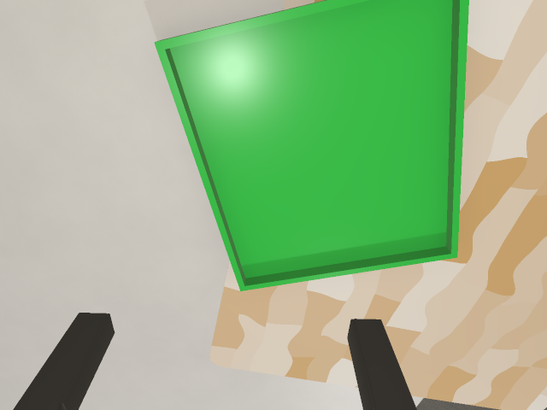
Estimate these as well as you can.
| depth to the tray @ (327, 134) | 28.8 centimeters. |
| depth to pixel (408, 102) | 27.4 centimeters. |
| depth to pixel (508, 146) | 29.4 centimeters. |
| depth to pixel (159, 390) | 46.1 centimeters. |
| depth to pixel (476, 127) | 28.7 centimeters. |
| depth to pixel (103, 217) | 33.3 centimeters. |
